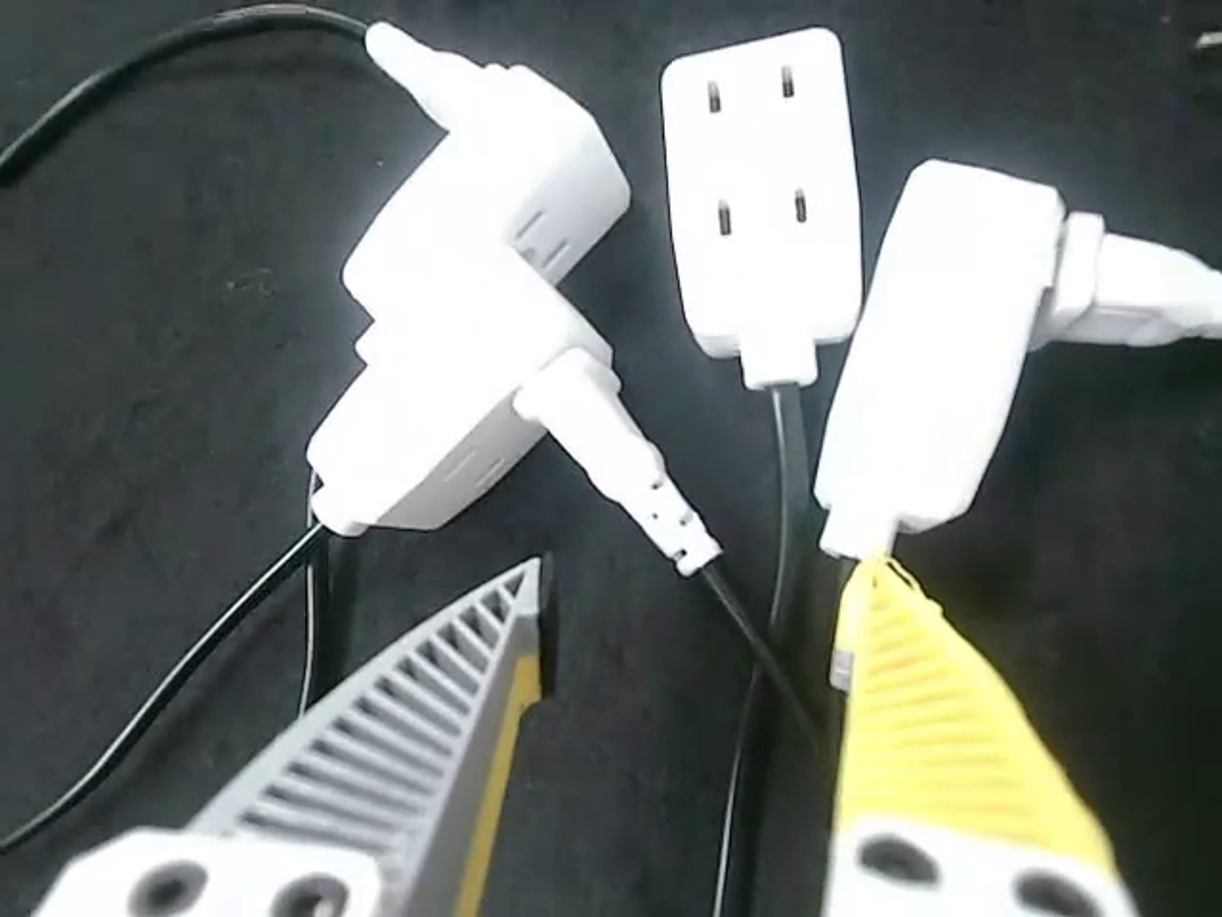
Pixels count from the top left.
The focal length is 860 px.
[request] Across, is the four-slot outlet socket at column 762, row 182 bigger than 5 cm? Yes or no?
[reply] no
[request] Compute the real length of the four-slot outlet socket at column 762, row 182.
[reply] about 5.7 cm
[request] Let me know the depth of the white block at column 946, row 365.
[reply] about 11.7 cm
